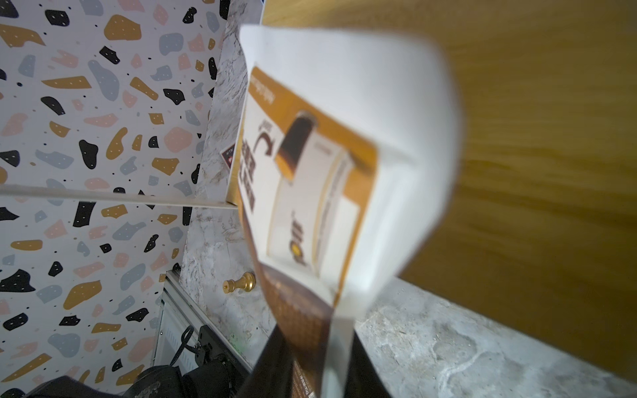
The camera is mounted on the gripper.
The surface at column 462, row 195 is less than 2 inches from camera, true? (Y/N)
N
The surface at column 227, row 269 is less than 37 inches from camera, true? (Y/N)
Y
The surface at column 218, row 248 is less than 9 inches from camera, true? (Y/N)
N
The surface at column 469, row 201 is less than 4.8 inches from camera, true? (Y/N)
Y
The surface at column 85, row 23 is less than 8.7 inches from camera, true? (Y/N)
N
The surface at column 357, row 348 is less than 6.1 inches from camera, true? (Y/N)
Y
